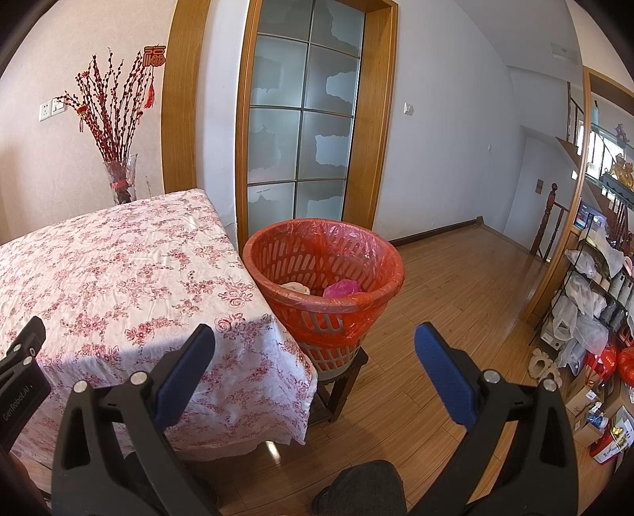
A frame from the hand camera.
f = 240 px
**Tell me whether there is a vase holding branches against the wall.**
Yes, a vase of branches stands by the wall.

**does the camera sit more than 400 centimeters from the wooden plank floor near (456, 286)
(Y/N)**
N.

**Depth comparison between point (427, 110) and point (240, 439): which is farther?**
Point (427, 110).

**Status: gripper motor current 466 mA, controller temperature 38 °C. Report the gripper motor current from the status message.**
466 mA

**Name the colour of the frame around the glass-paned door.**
The door frame is brown.

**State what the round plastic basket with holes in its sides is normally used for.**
Holding laundry or other household items

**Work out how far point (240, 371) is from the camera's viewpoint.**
28 centimeters.

